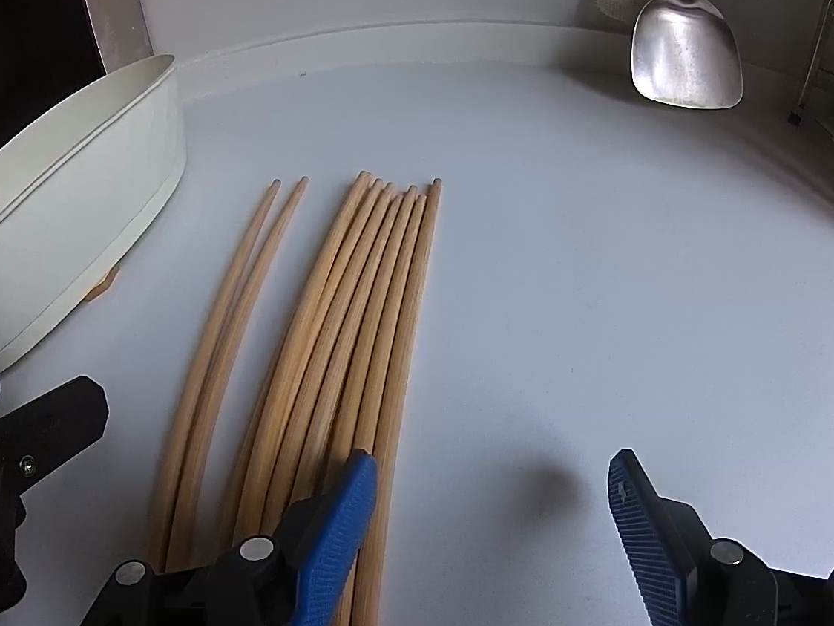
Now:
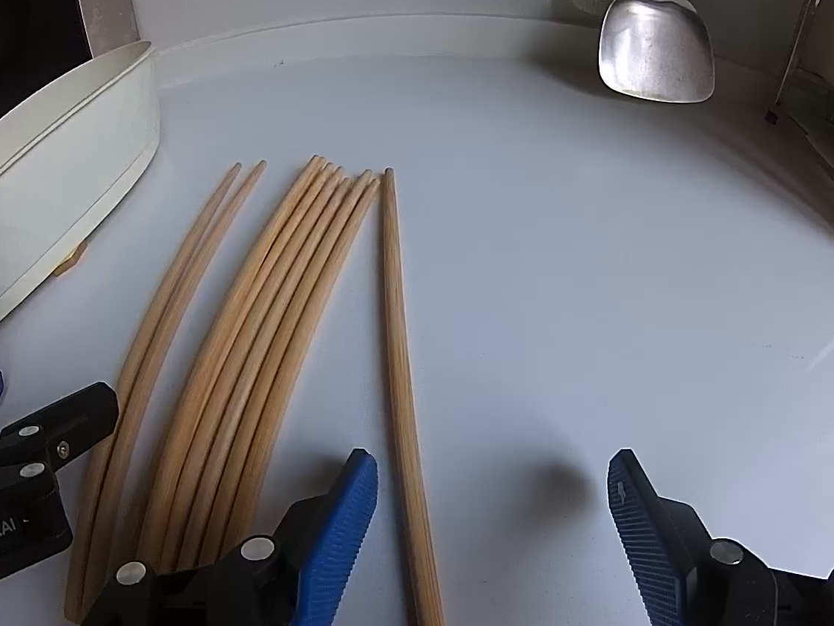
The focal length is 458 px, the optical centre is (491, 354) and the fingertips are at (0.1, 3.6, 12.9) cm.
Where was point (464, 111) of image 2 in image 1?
[503, 121]
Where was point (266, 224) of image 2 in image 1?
[322, 241]
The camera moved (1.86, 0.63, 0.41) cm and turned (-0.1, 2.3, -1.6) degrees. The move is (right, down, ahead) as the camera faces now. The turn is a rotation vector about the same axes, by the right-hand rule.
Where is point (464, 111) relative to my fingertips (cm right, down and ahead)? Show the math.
Same point in image 1: (503, 121)
Lens distortion: too large to triangulate
Depth by eye ≈ 26.6 cm
Right of the camera ≈ -1.7 cm
Down from the camera ≈ -15.8 cm
From the fingertips = (right, down, depth) - fingertips = (-1.7, -15.8, 26.6) - (0.1, 3.6, 12.9) = (-1.8, -19.4, 13.7) cm
Would closing now pinch that exact spot? no
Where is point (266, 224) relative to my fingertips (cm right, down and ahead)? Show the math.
Same point in image 1: (322, 241)
Lens distortion: too large to triangulate
Depth by eye ≈ 18.8 cm
Right of the camera ≈ -10.5 cm
Down from the camera ≈ -6.0 cm
From the fingertips = (right, down, depth) - fingertips = (-10.5, -6.0, 18.8) - (0.1, 3.6, 12.9) = (-10.6, -9.6, 5.9) cm
Would closing now pinch that exact spot? no
